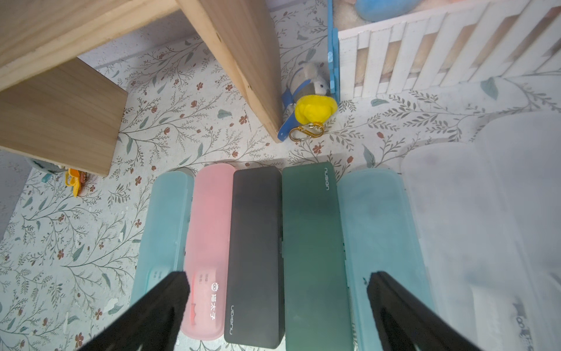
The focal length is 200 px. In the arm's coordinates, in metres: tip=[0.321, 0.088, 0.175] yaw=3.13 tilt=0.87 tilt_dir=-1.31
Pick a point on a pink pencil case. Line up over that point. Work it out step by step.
Pink pencil case: pixel (207, 246)
Spot straight below the gripper: (317, 265)
Offset right in the picture ≈ -0.159 m
Offset up in the picture ≈ 0.018 m
Picture right, in the arm's axes = (cos(yaw), sin(yaw)) = (cos(3.13), sin(3.13)) = (-1.000, 0.012)
Picture up, in the arm's axes = (-sin(yaw), cos(yaw)) = (-0.012, -1.000)
Move = offset right × picture right + offset up × picture up = -0.159 × (-1.000, 0.012) + 0.018 × (-0.012, -1.000) = (0.159, -0.020) m
Target = tip + move = (0.321, 0.088) + (0.159, -0.020) = (0.480, 0.068) m
Distance to move = √(0.159² + (-0.020)²) = 0.160 m
Lined up before the move (within 0.02 m)? 0.160 ≥ 0.02, so no
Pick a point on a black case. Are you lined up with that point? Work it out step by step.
Black case: pixel (254, 323)
Spot straight below the gripper: (317, 265)
Offset right in the picture ≈ -0.073 m
Offset up in the picture ≈ -0.058 m
Picture right, in the arm's axes = (cos(yaw), sin(yaw)) = (cos(3.13), sin(3.13)) = (-1.000, 0.012)
Picture up, in the arm's axes = (-sin(yaw), cos(yaw)) = (-0.012, -1.000)
Move = offset right × picture right + offset up × picture up = -0.073 × (-1.000, 0.012) + (-0.058) × (-0.012, -1.000) = (0.074, 0.057) m
Target = tip + move = (0.321, 0.088) + (0.074, 0.057) = (0.395, 0.145) m
Distance to move = √(0.074² + 0.057²) = 0.093 m
Lined up (within 0.02 m)? 0.093 ≥ 0.02, so no
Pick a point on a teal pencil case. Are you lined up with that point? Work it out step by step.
Teal pencil case: pixel (164, 237)
Spot straight below the gripper: (317, 265)
Offset right in the picture ≈ -0.233 m
Offset up in the picture ≈ 0.030 m
Picture right, in the arm's axes = (cos(yaw), sin(yaw)) = (cos(3.13), sin(3.13)) = (-1.000, 0.012)
Picture up, in the arm's axes = (-sin(yaw), cos(yaw)) = (-0.012, -1.000)
Move = offset right × picture right + offset up × picture up = -0.233 × (-1.000, 0.012) + 0.030 × (-0.012, -1.000) = (0.233, -0.033) m
Target = tip + move = (0.321, 0.088) + (0.233, -0.033) = (0.554, 0.055) m
Distance to move = √(0.233² + (-0.033)²) = 0.235 m
Lined up (within 0.02 m)? 0.235 ≥ 0.02, so no
